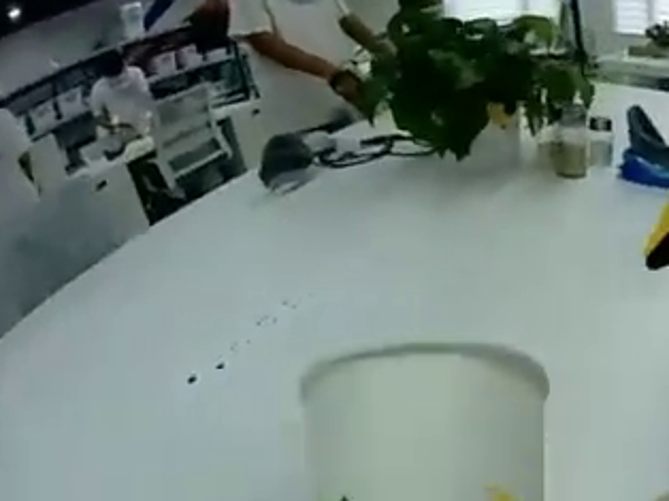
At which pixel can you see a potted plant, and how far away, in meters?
(467, 69), 0.630 meters

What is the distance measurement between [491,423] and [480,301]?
37.8cm

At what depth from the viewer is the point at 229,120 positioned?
2993 mm

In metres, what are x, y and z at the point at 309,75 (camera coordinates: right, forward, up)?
(-0.100, 1.413, 0.576)

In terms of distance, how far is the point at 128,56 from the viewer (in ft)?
14.85

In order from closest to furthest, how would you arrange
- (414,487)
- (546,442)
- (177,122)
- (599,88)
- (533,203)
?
1. (414,487)
2. (546,442)
3. (533,203)
4. (599,88)
5. (177,122)

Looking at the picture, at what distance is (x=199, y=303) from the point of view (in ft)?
1.96

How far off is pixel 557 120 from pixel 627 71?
9.816ft

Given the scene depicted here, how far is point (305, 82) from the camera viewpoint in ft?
4.66

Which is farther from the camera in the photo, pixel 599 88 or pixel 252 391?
pixel 599 88

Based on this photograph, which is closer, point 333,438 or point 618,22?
point 333,438

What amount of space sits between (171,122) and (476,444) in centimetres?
302.0

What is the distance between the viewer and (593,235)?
510 millimetres

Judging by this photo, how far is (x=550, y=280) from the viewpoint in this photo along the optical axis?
1.466 feet

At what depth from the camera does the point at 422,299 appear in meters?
0.47

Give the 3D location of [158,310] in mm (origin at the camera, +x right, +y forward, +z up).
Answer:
(-258, 618, -76)

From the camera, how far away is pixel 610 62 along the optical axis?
2.84 meters

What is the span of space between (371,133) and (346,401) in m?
1.16
